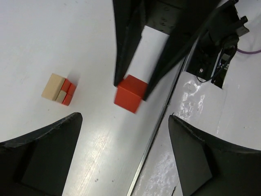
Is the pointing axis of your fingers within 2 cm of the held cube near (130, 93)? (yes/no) Yes
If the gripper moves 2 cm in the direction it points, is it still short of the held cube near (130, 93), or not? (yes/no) Yes
